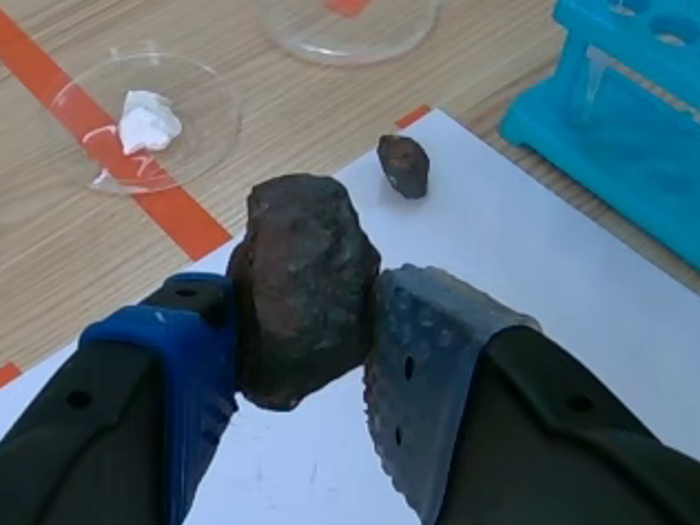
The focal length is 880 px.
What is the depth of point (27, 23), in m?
0.445
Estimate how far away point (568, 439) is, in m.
0.094
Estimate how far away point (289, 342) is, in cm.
13.0
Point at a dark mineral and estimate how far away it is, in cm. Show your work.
Position in the image: (302, 269)
Endpoints: (238, 292), (373, 292)
Apparent size = 373 − 238 = 135 px
Real size ≈ 2.1 cm
Depth = focal length × real size / apparent size = 880 × 2.1 / 135 = 13.7 cm
